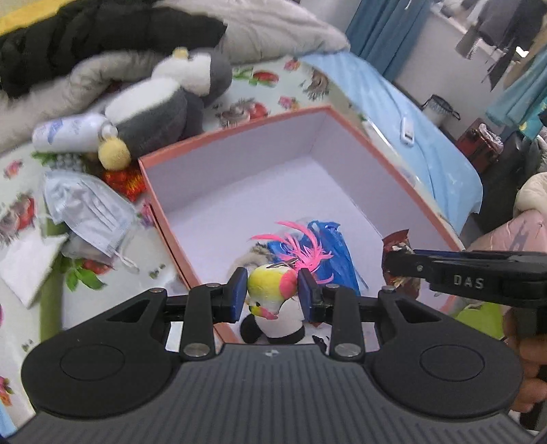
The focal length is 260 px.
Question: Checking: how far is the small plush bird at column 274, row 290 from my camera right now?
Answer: 5.4 inches

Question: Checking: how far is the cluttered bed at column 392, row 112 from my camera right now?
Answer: 26.5 inches

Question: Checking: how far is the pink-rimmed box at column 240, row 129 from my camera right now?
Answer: 12.8 inches

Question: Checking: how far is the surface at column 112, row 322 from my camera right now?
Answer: 2.4 inches

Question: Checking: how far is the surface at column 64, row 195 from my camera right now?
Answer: 10.4 inches

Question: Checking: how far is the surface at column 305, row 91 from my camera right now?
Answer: 24.0 inches

